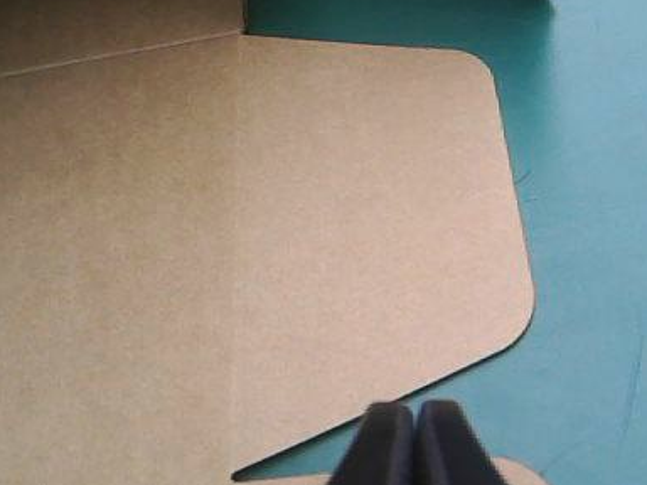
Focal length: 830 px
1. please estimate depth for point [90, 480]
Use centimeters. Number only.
25.6
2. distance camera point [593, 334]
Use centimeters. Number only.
25.0
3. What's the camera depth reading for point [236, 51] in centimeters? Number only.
32.9
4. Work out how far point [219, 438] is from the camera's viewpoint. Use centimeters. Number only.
25.5
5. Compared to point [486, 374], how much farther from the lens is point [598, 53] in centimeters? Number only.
4.8
